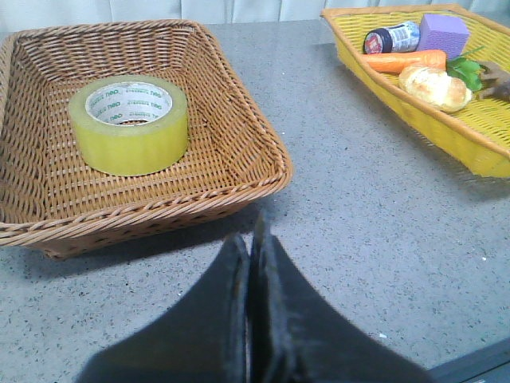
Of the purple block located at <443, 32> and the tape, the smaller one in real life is the purple block.
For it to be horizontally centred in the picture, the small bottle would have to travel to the left.
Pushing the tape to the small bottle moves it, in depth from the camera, farther
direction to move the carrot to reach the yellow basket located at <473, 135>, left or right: right
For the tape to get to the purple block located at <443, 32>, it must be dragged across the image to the right.
